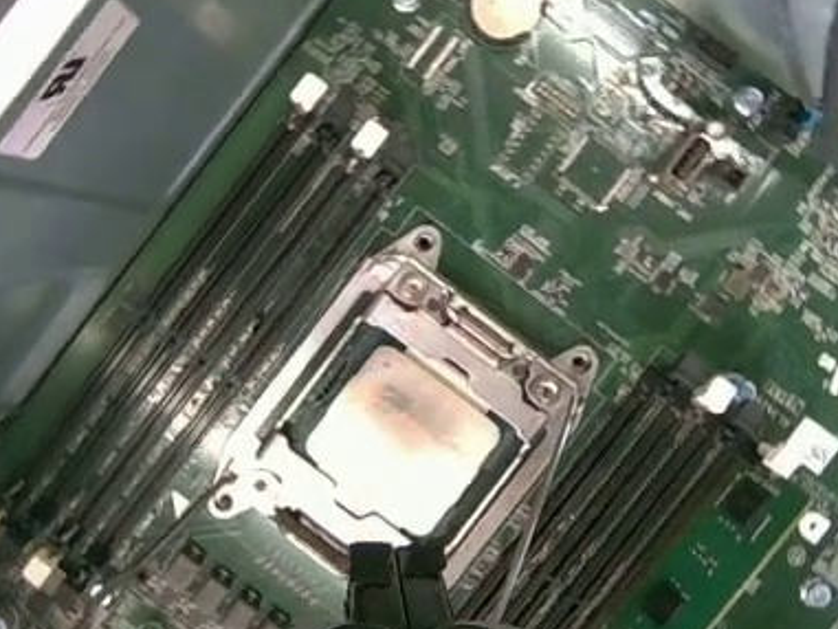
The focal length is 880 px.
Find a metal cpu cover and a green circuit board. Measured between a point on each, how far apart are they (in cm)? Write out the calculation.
Metal cpu cover: pixel (408, 425), depth: about 24.0 cm
Green circuit board: pixel (627, 194), depth: about 24.7 cm
Gap across the image: about 8.9 cm
Depth gap = 24.7 - 24.0 = 0.7 cm
Distance = sqrt(gap across the image^2 + depth gap^2) = sqrt(8.9^2 + 0.7^2) = 8.9 cm
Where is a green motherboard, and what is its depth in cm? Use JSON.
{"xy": [810, 434], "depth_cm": 24.4}
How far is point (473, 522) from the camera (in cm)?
24.3
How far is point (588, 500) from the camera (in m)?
0.246
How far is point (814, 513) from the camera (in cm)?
24.5
